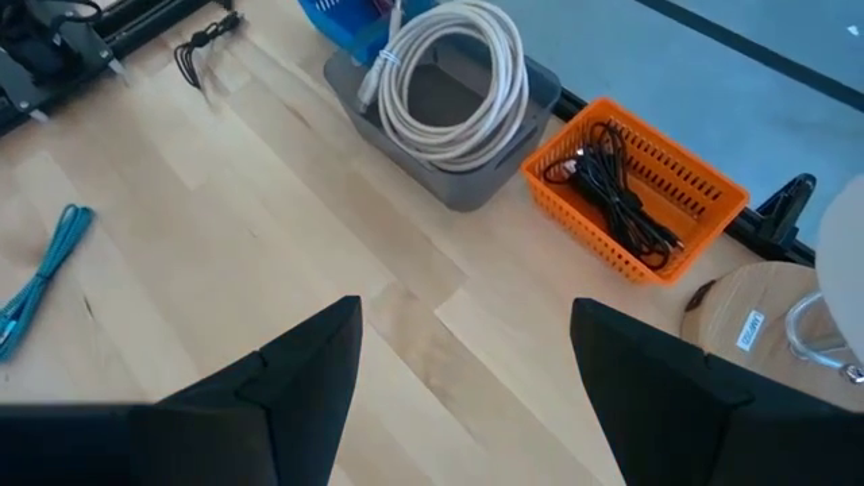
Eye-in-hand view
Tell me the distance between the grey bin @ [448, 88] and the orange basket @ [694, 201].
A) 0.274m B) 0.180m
A) 0.274m

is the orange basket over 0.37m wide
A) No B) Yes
A) No

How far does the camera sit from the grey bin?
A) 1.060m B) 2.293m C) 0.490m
C) 0.490m

